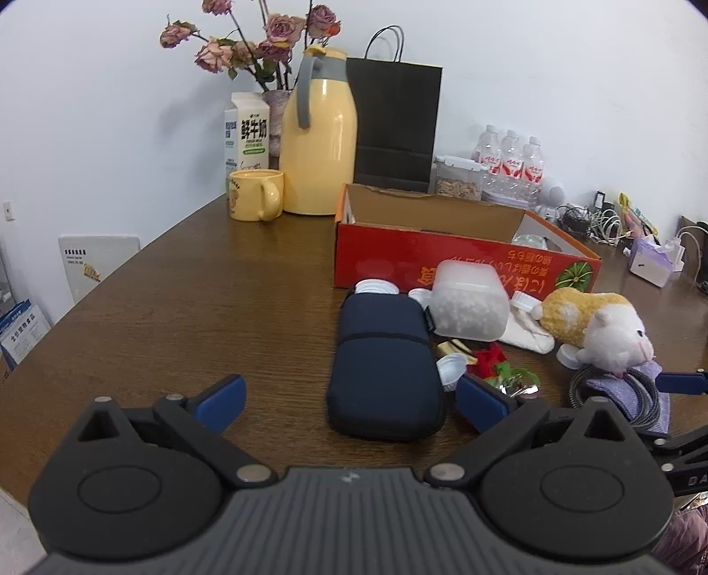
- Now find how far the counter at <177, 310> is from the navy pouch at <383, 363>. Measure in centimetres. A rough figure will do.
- 20 cm.
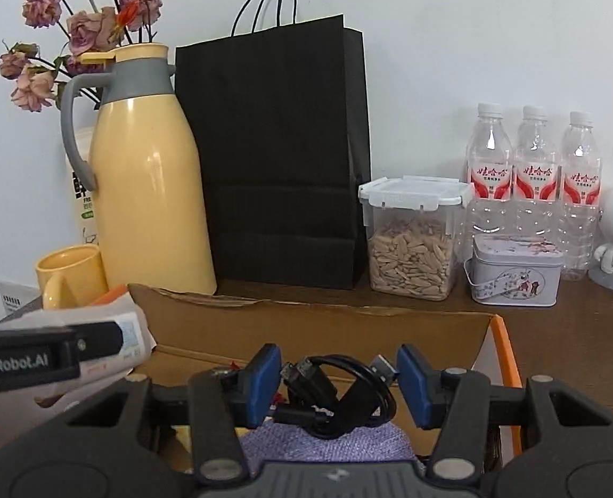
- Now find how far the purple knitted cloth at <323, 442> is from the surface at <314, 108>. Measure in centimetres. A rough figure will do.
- 37 cm.
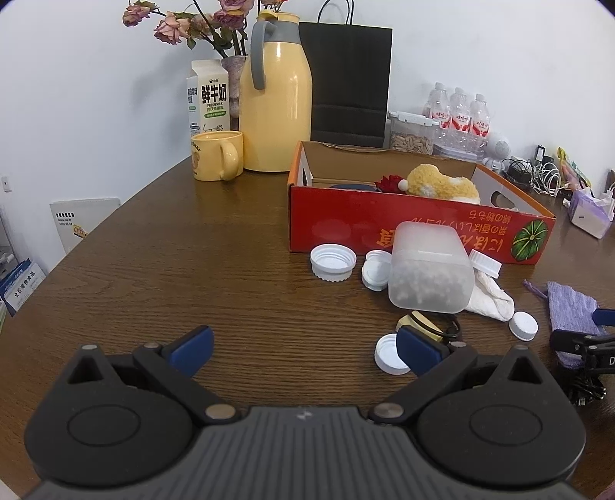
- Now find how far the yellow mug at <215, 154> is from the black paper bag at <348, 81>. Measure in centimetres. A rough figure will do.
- 34 cm.
